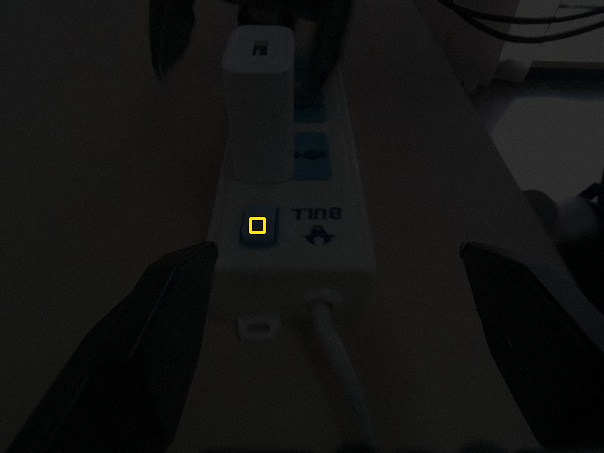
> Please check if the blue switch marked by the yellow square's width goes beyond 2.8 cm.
no
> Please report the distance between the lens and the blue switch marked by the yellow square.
I'd estimate 12.5 cm.
